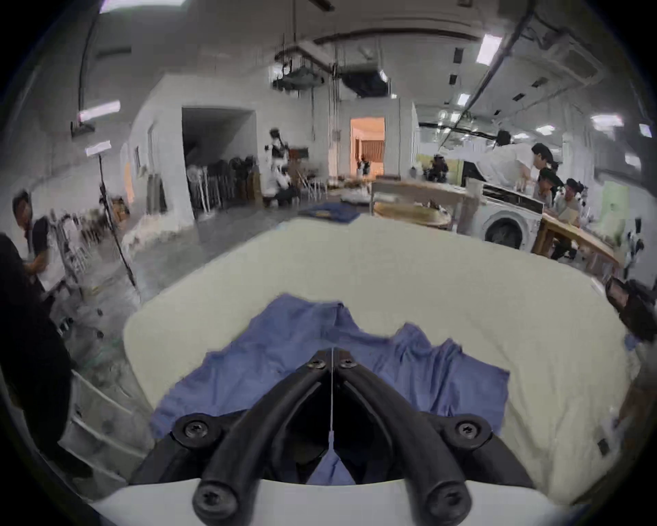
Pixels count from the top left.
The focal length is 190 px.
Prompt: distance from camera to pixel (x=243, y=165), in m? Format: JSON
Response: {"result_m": 3.65}

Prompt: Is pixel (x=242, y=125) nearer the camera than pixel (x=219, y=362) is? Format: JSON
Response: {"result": false}

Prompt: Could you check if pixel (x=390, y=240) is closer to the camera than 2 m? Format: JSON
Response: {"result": true}

